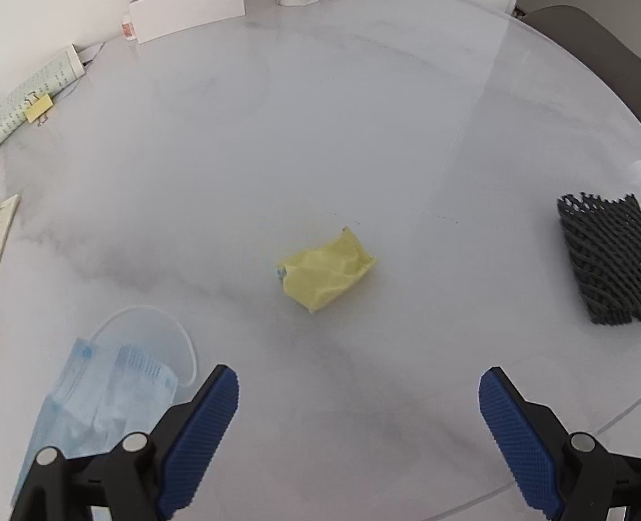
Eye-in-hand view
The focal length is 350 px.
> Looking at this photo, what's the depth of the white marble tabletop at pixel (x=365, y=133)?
30.1 cm
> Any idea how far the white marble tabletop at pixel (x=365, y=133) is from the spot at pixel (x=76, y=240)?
28.3 cm
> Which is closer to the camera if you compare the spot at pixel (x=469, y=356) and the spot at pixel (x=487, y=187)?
The spot at pixel (x=469, y=356)
